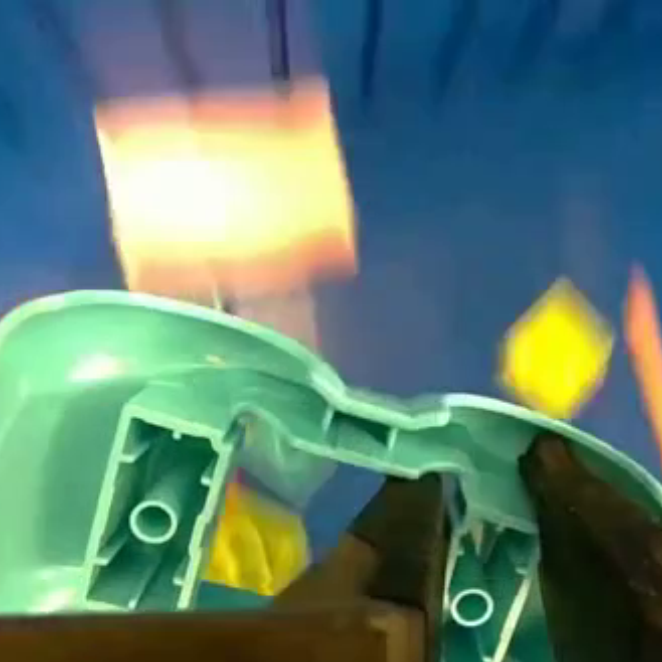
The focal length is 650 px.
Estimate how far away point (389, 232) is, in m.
0.265
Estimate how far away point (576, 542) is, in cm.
7.5
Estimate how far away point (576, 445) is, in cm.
10.4
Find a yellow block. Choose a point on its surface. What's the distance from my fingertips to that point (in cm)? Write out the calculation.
Where the fingertips would meet: pixel (493, 474), depth: about 10.9 cm
Yellow block: pixel (554, 355), depth: about 27.0 cm
Forward = object depth - fingertip depth = 27.0 - 10.9 = 16.1 cm
Right of the fingertips: about 4.1 cm
Down from the fingertips: about -2.2 cm
Straight-line distance = sqrt(forward^2 + right^2 + down^2) = sqrt(16.1^2 + 4.1^2 + (-2.2)^2) = 16.8 cm
